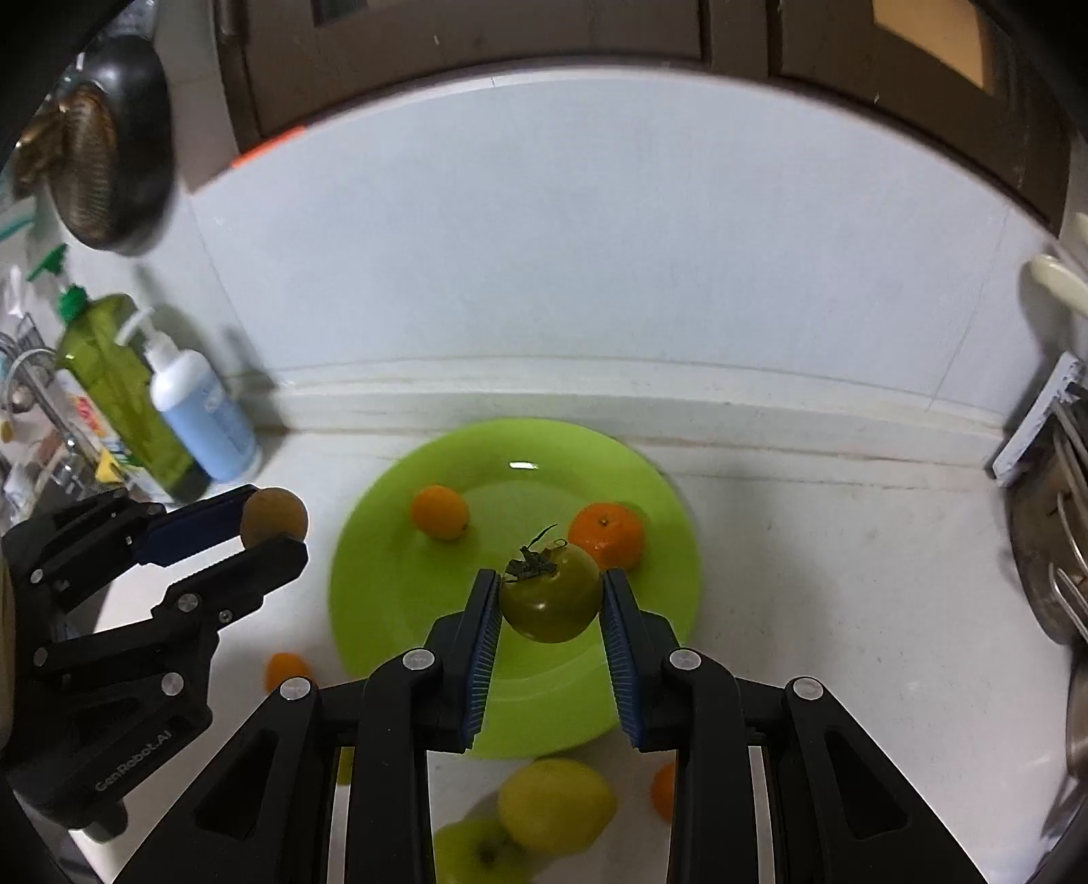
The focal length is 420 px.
Could you tell me the width of the green tomato at column 549, row 606? roughly 28 millimeters
Would you say the green tomato at column 549, row 606 or the green plate is farther from the camera? the green plate
